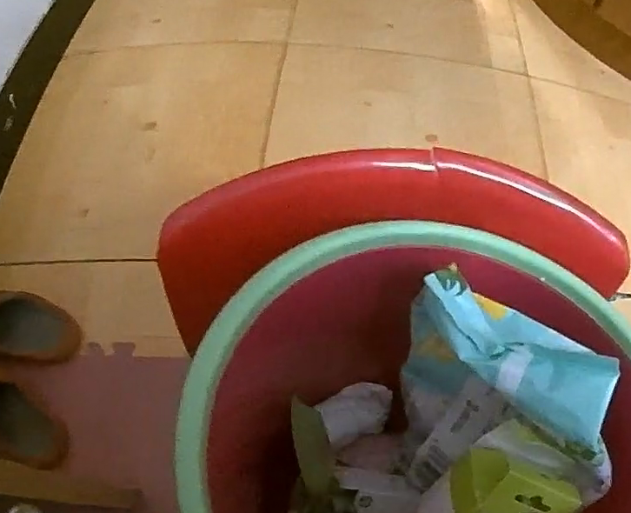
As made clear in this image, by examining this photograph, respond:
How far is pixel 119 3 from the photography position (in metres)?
1.054

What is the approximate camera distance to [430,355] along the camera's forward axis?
0.902ft

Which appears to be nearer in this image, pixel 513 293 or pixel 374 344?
pixel 513 293

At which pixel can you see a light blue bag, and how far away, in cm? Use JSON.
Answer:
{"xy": [503, 361], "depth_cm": 22.2}

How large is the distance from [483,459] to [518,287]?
94 millimetres

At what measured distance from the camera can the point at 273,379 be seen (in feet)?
0.895

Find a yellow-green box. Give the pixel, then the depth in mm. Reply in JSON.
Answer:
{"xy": [513, 490], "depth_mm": 215}

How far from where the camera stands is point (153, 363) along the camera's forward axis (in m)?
0.676

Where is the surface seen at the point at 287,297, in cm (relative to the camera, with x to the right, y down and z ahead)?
(-1.2, 1.8, 23.5)

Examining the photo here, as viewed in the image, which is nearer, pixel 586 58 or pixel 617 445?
pixel 617 445

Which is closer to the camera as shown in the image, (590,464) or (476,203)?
(590,464)

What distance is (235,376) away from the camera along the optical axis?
22.3 centimetres

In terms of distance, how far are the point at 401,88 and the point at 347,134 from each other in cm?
15.6

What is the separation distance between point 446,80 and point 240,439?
862 millimetres

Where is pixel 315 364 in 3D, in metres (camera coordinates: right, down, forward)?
(0.000, 0.061, 0.301)

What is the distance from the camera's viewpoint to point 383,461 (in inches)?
12.92

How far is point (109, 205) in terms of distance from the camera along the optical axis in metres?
0.792

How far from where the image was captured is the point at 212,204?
25.4 centimetres

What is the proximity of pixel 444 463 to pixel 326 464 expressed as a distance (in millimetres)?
71
